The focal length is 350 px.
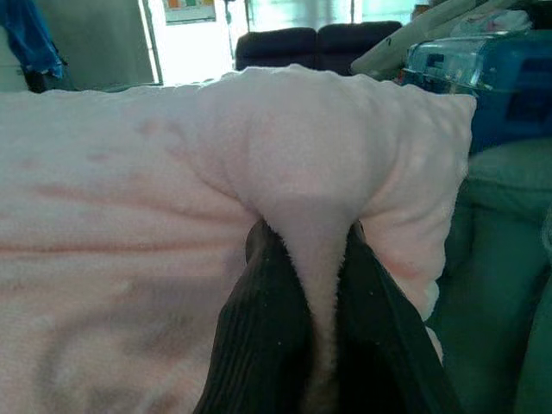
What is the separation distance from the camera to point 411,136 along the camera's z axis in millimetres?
116

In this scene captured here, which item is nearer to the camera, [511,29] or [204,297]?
[204,297]

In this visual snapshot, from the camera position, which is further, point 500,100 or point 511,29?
point 511,29

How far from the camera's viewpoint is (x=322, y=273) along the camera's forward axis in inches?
2.64

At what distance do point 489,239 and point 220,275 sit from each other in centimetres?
56.4

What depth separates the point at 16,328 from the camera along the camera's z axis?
0.093 m

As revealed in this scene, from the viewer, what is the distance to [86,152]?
124 mm

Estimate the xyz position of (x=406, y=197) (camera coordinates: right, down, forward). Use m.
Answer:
(0.041, -0.002, 0.112)

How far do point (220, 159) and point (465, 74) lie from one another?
2.443ft

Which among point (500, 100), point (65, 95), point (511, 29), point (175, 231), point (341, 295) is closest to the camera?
point (341, 295)

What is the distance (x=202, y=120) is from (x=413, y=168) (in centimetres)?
6.9

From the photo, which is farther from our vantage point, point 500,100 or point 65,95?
point 500,100

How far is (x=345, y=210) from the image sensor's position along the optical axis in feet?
0.255

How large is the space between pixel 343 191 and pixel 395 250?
0.151 ft

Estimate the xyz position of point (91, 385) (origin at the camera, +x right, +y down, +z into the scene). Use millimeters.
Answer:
(-47, 46, 88)

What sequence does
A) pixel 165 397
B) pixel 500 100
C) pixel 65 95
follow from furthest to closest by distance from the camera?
pixel 500 100 > pixel 65 95 > pixel 165 397

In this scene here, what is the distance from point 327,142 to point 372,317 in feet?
0.134

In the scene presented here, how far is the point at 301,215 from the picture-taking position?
0.073 meters

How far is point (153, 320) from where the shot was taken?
0.314 ft

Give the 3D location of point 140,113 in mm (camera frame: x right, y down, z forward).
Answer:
(-53, -34, 134)

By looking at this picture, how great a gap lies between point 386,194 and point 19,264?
0.112 metres

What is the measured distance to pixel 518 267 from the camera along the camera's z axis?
47.7 centimetres

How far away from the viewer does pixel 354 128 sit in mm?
90
